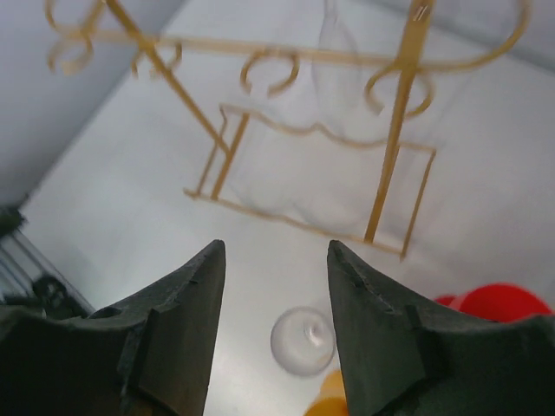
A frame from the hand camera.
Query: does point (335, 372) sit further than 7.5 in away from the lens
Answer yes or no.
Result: yes
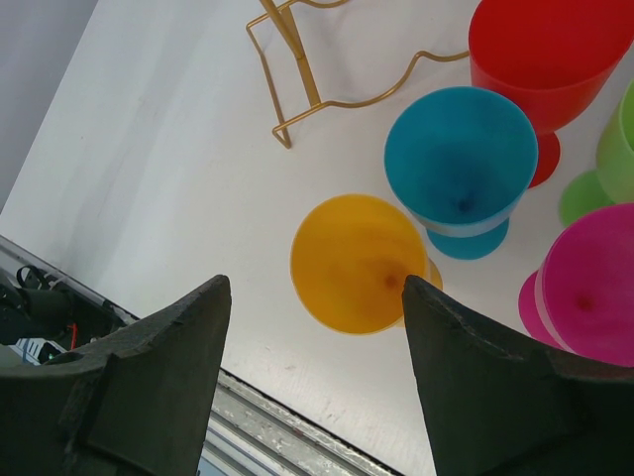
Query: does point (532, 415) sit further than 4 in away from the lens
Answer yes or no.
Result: no
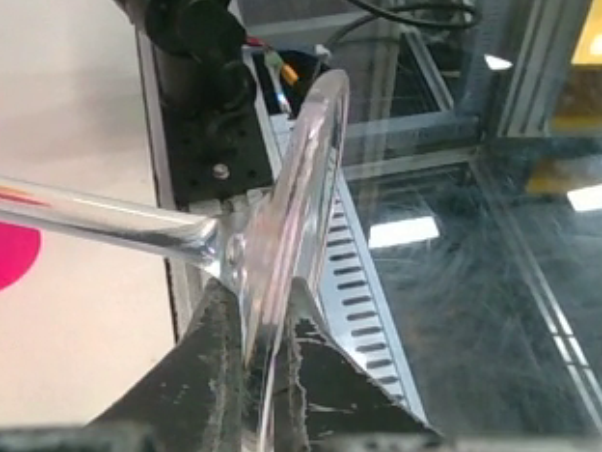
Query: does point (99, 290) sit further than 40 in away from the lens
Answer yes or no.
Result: no
